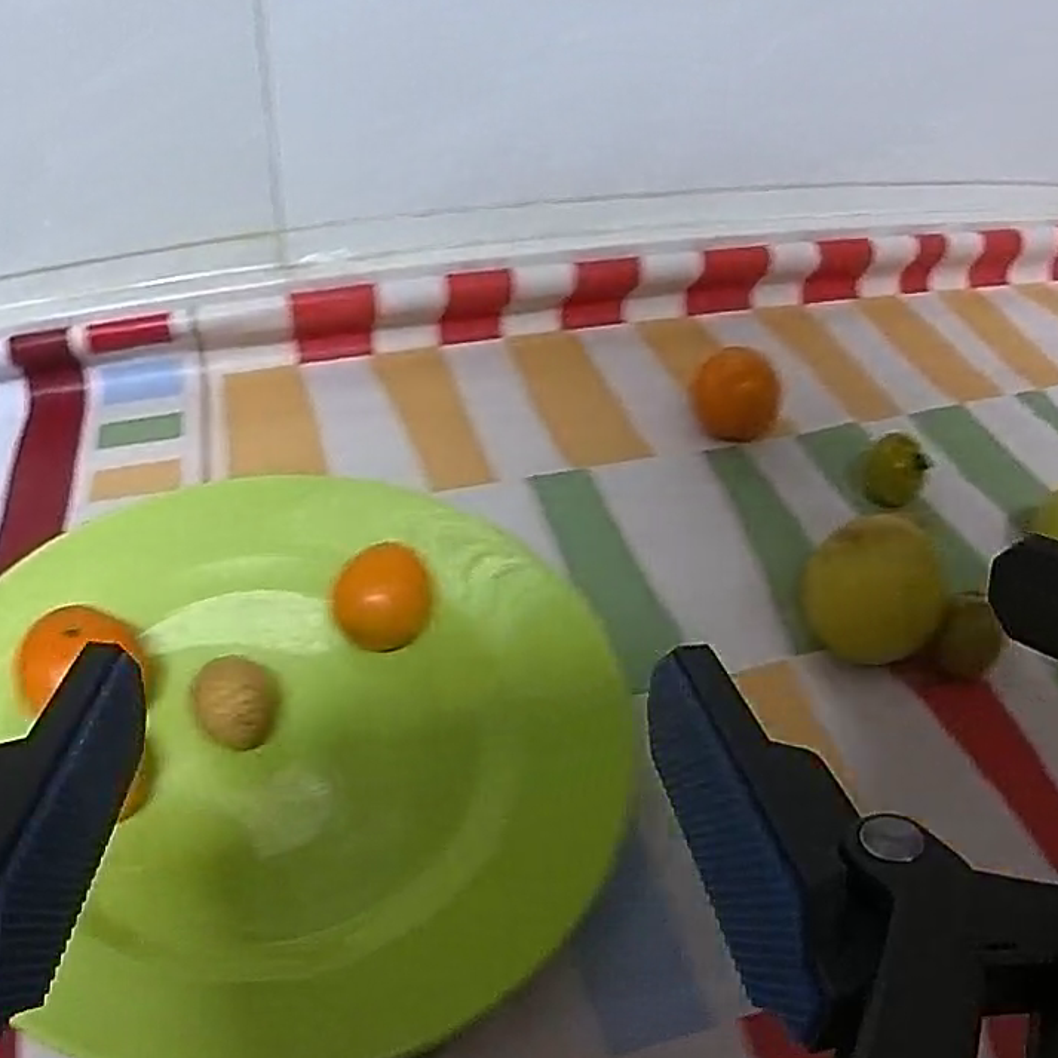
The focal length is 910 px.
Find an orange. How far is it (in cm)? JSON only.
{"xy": [386, 583], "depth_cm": 27.8}
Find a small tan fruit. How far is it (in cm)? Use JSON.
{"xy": [229, 690], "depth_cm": 25.0}
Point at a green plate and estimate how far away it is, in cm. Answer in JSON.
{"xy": [312, 905], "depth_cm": 21.4}
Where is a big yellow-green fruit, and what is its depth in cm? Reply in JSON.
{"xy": [871, 583], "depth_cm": 25.3}
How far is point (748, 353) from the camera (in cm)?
36.9
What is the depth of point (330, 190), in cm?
42.0
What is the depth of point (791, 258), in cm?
45.2
